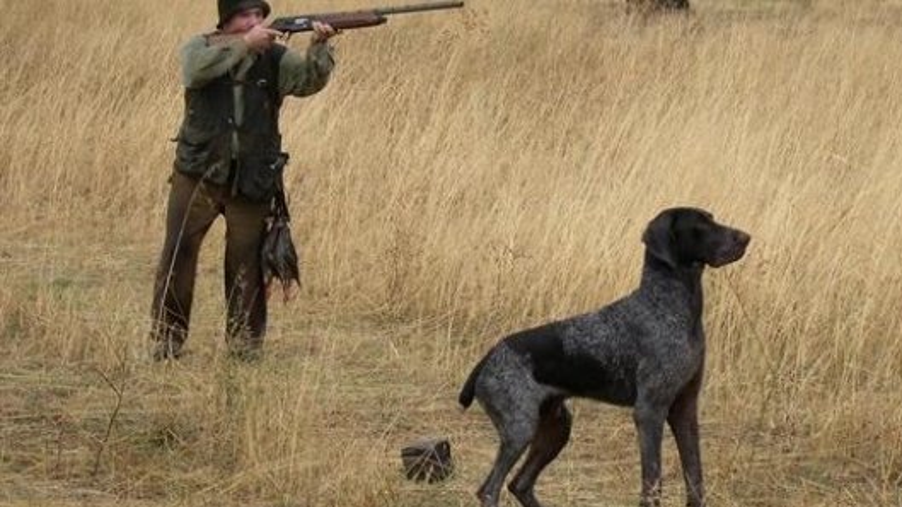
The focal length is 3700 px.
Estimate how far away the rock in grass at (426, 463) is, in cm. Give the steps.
Edge pixels: (401, 459), (452, 459)
Actual size: about 17.9 cm
Size in the image = 452 - 401 = 51 px
Distance = focal length * actual size / size in the image = 3700 * 17.9 / 51 = 1298.6 cm
